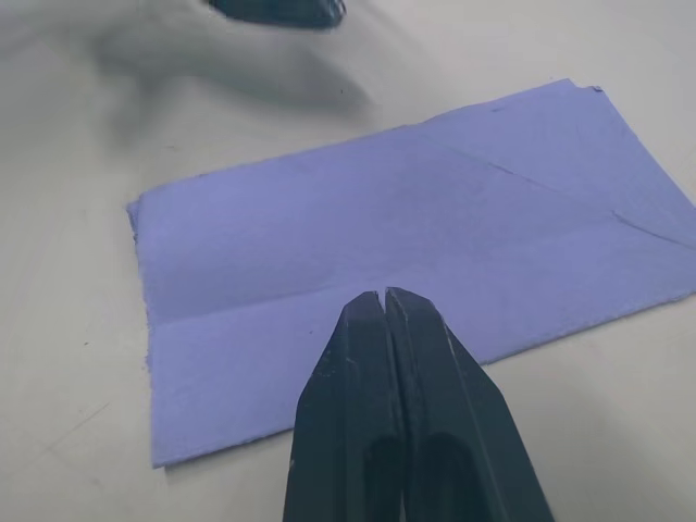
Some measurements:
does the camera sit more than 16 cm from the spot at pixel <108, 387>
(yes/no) no
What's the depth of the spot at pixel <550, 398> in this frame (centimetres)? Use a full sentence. Looking through the camera, the spot at pixel <550, 398> is about 9.6 cm away.
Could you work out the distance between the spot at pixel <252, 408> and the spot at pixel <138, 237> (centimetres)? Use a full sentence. The 3D distance between the spot at pixel <252, 408> and the spot at pixel <138, 237> comes to 6.2 cm.
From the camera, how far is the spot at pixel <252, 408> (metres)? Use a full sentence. The range from the camera to the spot at pixel <252, 408> is 0.094 m.
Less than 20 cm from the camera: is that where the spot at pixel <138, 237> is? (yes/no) yes
